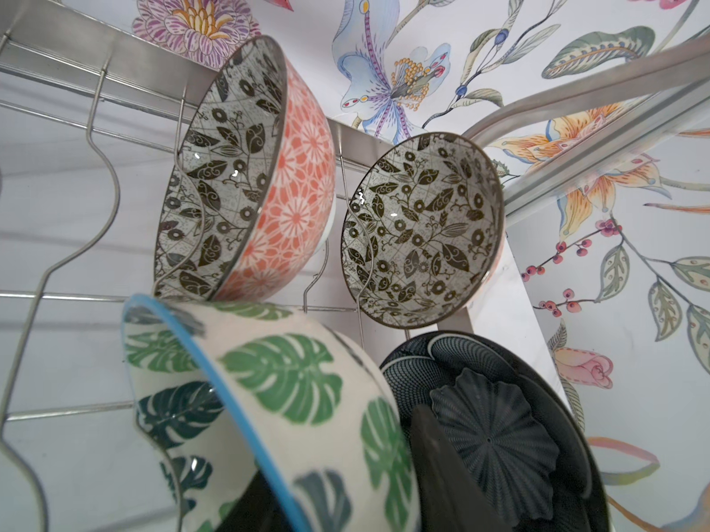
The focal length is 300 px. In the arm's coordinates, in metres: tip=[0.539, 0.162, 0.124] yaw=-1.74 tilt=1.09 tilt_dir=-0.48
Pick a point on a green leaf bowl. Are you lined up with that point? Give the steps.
Green leaf bowl: at (294, 391)
Going straight down, the gripper lands at: (355, 421)
Gap right in the image ≈ -0.032 m
Gap up in the image ≈ 0.004 m
Image right, in the arm's axes = (cos(yaw), sin(yaw)) = (cos(-1.74), sin(-1.74)) = (-0.168, -0.986)
Image up, in the arm's axes = (-sin(yaw), cos(yaw)) = (0.986, -0.168)
Move = gap right × image right + gap up × image up = -0.032 × (-0.168, -0.986) + 0.004 × (0.986, -0.168) = (0.009, 0.031) m
New position = tip + move = (0.539, 0.162) + (0.009, 0.031) = (0.548, 0.193) m
Distance to move = √(0.009² + 0.031²) = 0.032 m
Lined up (within 0.02 m)? 0.032 ≥ 0.02, so no
